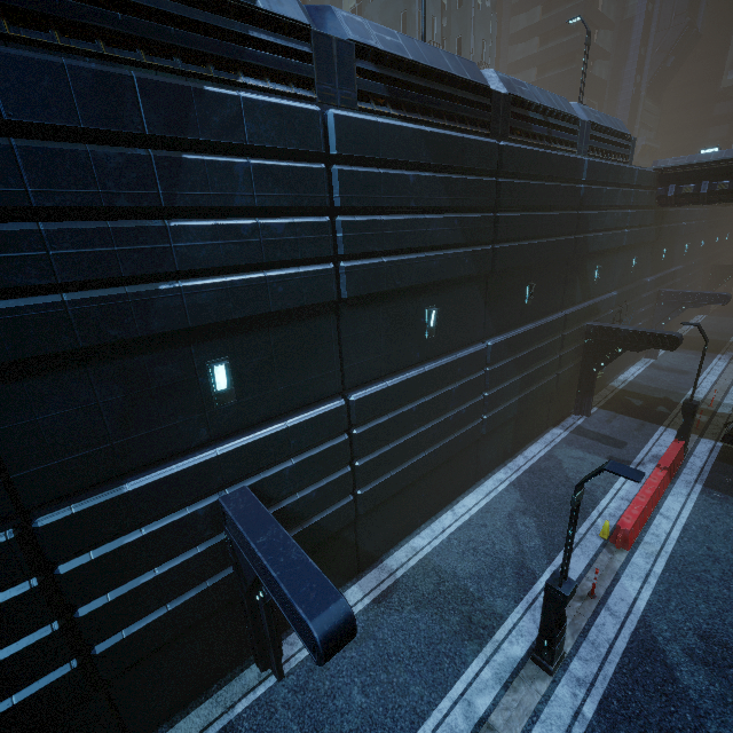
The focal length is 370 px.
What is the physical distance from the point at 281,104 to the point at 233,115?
0.93 metres

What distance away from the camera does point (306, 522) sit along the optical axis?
29.5 feet

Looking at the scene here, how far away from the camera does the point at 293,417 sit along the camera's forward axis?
811 cm

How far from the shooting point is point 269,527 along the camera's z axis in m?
6.39

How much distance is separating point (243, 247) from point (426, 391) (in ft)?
21.4

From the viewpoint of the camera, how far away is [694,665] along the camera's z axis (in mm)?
8359

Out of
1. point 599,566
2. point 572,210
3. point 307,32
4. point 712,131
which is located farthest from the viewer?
point 712,131

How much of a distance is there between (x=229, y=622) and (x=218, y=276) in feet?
25.2

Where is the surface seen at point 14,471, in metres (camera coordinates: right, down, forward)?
(-5.08, 1.51, 5.29)

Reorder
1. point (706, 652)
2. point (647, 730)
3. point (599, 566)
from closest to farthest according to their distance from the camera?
point (647, 730)
point (706, 652)
point (599, 566)

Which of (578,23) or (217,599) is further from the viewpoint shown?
(578,23)

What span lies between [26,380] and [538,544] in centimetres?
1341

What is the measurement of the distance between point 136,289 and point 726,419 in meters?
25.1

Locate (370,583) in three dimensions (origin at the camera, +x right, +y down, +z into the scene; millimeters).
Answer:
(118, 6385, 10781)

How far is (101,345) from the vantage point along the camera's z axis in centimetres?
546

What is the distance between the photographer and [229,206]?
243 inches

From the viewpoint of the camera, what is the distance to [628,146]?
57.8ft

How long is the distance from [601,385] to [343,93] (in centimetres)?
2211

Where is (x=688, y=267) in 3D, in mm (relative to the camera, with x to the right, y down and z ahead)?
(25965, -7978, 29516)

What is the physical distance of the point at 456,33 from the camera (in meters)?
27.9

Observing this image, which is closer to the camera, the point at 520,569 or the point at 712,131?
the point at 520,569

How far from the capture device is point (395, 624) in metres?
9.61

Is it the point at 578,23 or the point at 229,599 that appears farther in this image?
the point at 578,23
